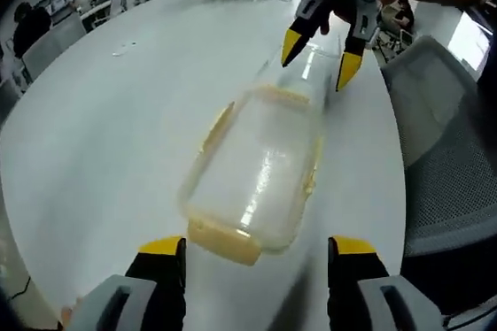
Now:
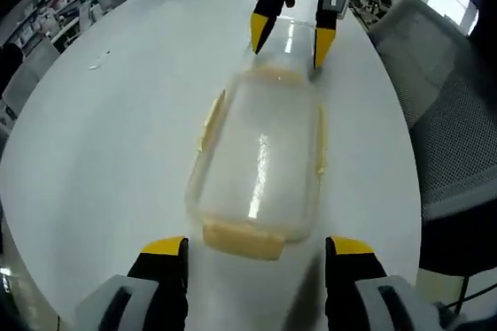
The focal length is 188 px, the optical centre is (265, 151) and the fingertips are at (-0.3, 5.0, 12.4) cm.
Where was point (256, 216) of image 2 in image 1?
[239, 220]
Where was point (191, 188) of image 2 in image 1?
[185, 187]
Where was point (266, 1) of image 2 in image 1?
[303, 20]
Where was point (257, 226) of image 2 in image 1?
[238, 229]
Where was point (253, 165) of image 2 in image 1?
[250, 175]
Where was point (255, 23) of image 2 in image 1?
[288, 39]
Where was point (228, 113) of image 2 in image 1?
[233, 123]
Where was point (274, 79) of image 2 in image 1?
[284, 99]
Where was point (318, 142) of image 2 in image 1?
[313, 164]
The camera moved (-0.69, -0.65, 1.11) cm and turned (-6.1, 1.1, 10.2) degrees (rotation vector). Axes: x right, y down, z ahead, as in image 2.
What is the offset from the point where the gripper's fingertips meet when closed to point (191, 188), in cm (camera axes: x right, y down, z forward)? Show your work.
In image 1: (185, 187)
Lens distortion: small
Without the rotation = (185, 187) rotated by (6.1, -1.1, -10.2) degrees = (188, 181)
Parallax in y = 181 - 188 = -7 px, too small to triangulate
Estimated depth ~ 15.5 cm
Right of the camera ~ -6.5 cm
Down from the camera ~ 3.3 cm
Offset = (right, down, depth) - fingertips = (-6.5, 3.3, 15.5) - (-0.3, 5.0, 12.4) = (-6.2, -1.7, 3.1) cm
Between the fingers? no
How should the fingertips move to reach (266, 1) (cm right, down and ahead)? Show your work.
In image 1: (303, 20)
Lens distortion: too large to triangulate
Estimated depth ~ 16.2 cm
Right of the camera ~ 0.1 cm
Down from the camera ~ -16.9 cm
Offset = (right, down, depth) - fingertips = (0.1, -16.9, 16.2) - (-0.3, 5.0, 12.4) = (0.4, -21.9, 3.8) cm
Between the fingers? no
